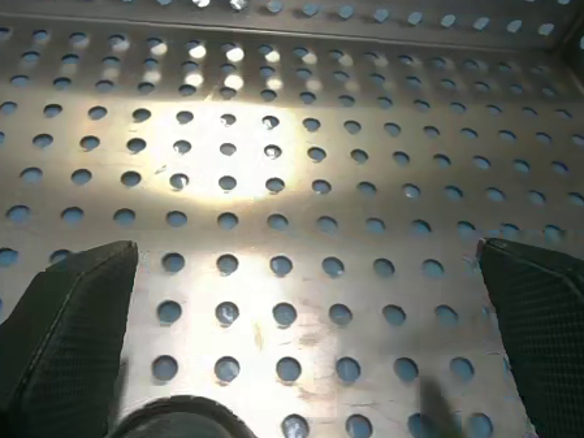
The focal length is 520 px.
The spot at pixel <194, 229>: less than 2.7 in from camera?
No

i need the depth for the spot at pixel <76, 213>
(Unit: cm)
14.5 cm

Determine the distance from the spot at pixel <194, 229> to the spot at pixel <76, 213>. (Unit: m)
0.035 m

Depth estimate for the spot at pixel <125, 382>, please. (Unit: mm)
118 mm

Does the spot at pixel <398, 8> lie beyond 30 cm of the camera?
No

